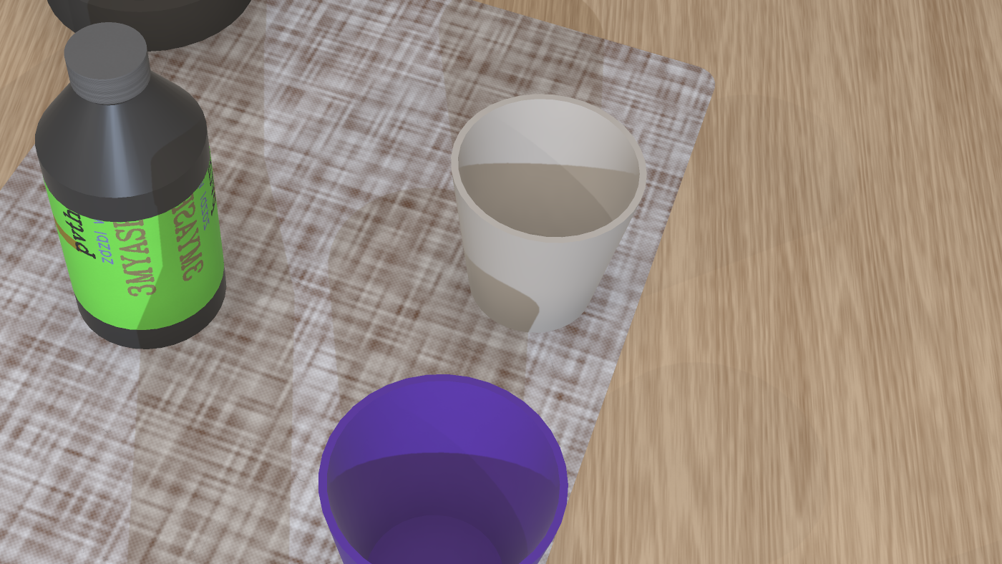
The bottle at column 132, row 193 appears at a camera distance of 0.559 metres.
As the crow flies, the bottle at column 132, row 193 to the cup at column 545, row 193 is 0.199 metres.
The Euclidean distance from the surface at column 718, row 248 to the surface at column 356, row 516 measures 0.238 metres.
